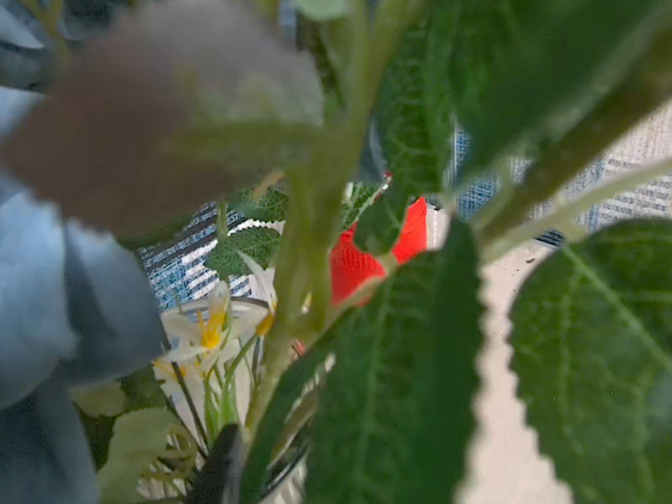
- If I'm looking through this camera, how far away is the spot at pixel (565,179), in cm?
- Roughly 6.9 centimetres
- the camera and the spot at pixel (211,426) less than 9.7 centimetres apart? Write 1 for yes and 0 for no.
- 0
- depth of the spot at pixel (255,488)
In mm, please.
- Roughly 103 millimetres
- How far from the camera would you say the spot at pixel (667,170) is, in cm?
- Roughly 52.0 centimetres
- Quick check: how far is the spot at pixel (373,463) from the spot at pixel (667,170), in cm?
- Roughly 58.7 centimetres
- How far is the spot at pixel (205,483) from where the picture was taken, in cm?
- Roughly 8.0 centimetres
